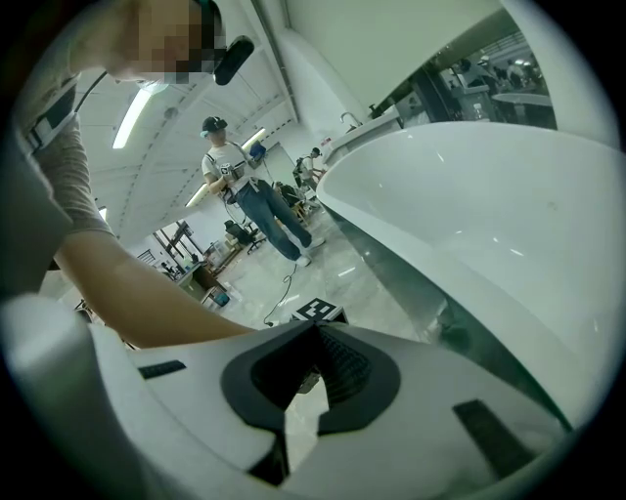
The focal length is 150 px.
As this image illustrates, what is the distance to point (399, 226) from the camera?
618mm

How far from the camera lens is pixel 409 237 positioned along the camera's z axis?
0.499ft

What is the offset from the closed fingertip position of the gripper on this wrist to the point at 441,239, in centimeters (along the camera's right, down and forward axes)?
(60.2, -9.7, 44.9)

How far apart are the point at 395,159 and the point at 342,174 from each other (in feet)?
0.935

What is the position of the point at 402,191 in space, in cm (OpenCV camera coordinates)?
(42.3, -27.2, 61.2)

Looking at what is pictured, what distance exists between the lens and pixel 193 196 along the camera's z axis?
12.368 ft

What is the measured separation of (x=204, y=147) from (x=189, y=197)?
6.803 feet

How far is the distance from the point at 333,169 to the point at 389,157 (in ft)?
0.977

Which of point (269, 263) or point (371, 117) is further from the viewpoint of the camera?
point (269, 263)

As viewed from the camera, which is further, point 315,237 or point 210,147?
point 210,147

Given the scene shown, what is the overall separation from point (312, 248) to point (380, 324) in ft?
4.156

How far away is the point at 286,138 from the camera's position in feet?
13.738

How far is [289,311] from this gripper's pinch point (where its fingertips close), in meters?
1.098

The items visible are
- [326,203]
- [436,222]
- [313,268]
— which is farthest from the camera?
[313,268]

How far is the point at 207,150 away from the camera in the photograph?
2831 millimetres

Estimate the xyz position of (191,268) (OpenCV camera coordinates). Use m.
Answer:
(-2.059, 0.321, 2.075)

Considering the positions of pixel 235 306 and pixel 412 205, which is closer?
pixel 412 205

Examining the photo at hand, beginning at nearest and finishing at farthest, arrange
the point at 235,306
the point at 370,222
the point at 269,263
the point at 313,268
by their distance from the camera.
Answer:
the point at 370,222 → the point at 313,268 → the point at 235,306 → the point at 269,263

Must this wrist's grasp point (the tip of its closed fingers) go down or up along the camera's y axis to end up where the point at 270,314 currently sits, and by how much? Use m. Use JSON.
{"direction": "down", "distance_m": 0.515}

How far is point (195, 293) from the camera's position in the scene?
2118 mm

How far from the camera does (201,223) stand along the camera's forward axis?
14.438 ft

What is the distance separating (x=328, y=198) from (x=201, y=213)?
555.8 cm

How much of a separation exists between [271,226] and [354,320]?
112.6cm

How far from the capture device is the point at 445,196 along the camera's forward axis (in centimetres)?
50.5

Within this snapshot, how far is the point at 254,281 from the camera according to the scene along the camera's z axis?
6.734ft

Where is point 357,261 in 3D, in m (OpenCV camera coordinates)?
(0.337, 0.092, 1.091)

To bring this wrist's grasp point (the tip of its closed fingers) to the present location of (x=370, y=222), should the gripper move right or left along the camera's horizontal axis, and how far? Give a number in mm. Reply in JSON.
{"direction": "right", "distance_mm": 94}
